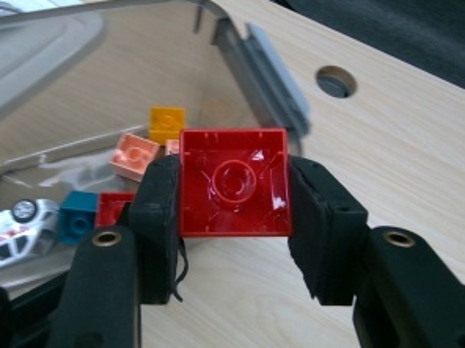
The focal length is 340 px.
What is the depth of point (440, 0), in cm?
160.4
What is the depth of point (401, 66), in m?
0.415
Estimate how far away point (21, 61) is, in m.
0.232
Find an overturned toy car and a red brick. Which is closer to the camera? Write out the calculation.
Overturned toy car: pixel (5, 228), depth ≈ 23.1 cm
Red brick: pixel (233, 184), depth ≈ 10.0 cm
Depths: 10.0 < 23.1
Closer to the camera: red brick
